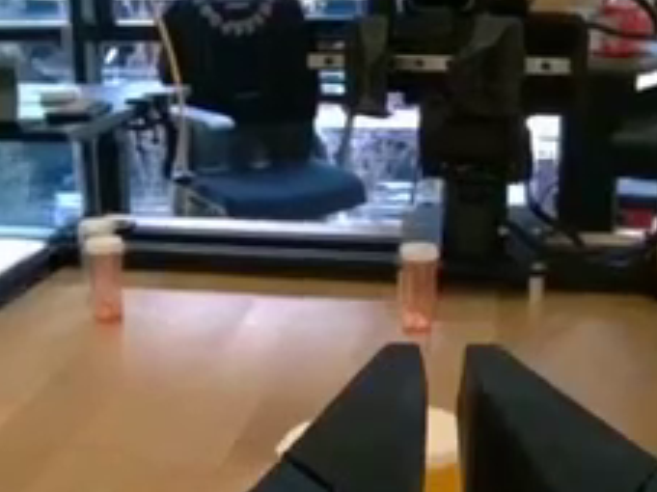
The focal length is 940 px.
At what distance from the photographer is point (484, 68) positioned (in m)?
0.574

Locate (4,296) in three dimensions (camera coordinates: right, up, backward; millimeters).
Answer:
(-258, -40, -756)

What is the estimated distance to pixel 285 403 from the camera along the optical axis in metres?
0.580

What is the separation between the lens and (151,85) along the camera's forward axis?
2.729 meters

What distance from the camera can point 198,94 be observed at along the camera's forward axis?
2.947 meters

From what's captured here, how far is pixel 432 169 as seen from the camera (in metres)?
0.771

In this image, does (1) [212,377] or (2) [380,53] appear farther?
(1) [212,377]

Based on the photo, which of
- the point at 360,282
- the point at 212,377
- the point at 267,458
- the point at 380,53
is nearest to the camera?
the point at 267,458

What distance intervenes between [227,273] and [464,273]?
205 mm

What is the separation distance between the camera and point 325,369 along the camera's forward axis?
62.7cm

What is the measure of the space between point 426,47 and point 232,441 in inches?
10.78

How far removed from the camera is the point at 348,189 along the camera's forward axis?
2896mm

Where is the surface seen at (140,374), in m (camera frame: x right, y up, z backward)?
(-0.123, -0.084, -0.622)

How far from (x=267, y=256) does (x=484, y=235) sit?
0.188 meters

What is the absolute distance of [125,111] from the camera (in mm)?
2279

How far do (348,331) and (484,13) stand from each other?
0.245m

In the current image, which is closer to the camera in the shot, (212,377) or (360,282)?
(212,377)

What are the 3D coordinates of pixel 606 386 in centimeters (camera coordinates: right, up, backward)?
(17.8, -8.9, -59.4)

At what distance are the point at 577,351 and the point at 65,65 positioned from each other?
8.893 ft

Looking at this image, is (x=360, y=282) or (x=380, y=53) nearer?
(x=380, y=53)

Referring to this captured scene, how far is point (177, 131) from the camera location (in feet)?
9.146

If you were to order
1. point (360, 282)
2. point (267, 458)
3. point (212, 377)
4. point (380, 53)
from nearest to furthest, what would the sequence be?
point (267, 458), point (380, 53), point (212, 377), point (360, 282)

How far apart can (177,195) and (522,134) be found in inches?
86.69
